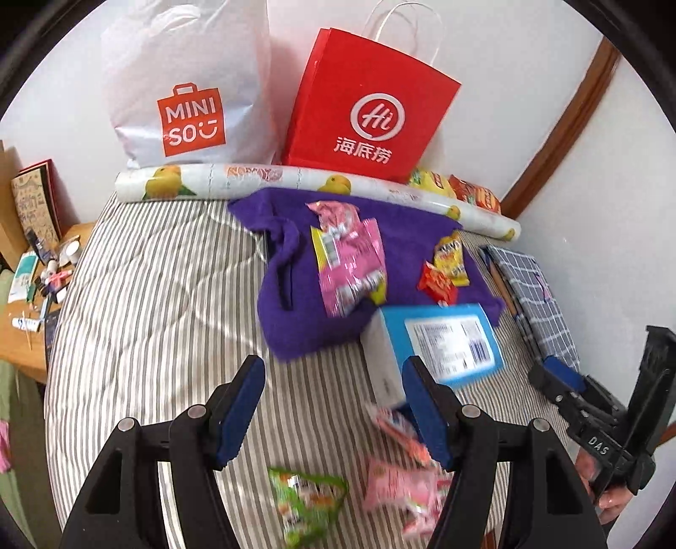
Does the red paper bag at (x=367, y=110) lie farther from the camera than the green packet at (x=306, y=498)? True or false? True.
How far does point (x=380, y=163) lie from the point of view of this shot? 402 millimetres.
Which would the camera see as farther away: the yellow packet at (x=452, y=257) or the striped bed at (x=160, y=295)? The yellow packet.
Is it the small red packet at (x=437, y=285) or point (x=381, y=348) that's farther from the camera? The small red packet at (x=437, y=285).
How far apart are the green packet at (x=306, y=498) and the red paper bag at (x=367, y=110) in real space, point to point? 455 millimetres.
